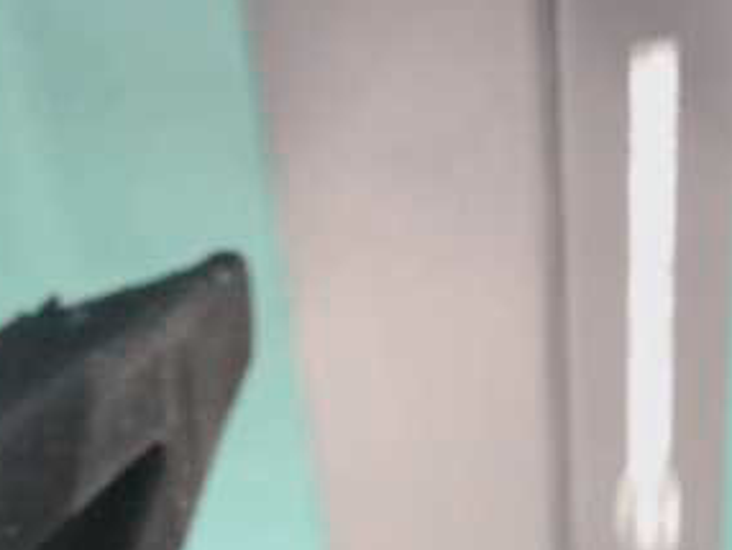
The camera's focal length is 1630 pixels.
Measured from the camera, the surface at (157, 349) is 5.7 inches away.
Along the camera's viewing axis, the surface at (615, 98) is 6.9 inches out.
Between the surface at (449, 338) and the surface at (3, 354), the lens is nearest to the surface at (3, 354).
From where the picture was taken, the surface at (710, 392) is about 7.9 inches away.
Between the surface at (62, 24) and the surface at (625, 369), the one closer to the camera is the surface at (625, 369).
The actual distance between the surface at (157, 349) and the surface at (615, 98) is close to 2.4 inches.
